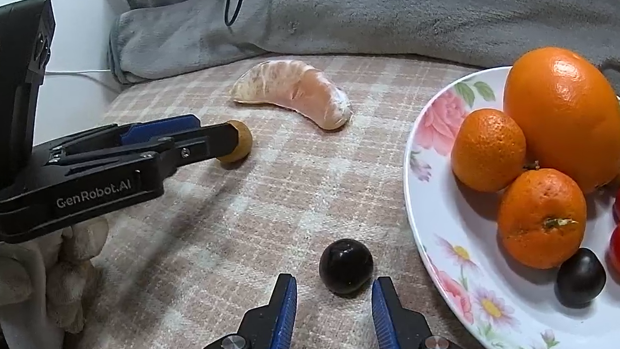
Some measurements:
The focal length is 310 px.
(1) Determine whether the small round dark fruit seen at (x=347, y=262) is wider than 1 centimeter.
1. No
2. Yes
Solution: 2
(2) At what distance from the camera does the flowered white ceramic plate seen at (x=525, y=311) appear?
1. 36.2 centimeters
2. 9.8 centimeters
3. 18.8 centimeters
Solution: 2
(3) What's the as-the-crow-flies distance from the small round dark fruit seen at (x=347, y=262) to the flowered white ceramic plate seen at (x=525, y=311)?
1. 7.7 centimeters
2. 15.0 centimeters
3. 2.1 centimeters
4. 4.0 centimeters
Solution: 1
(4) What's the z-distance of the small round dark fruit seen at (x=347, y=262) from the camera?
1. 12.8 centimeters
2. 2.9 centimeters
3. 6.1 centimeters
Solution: 1
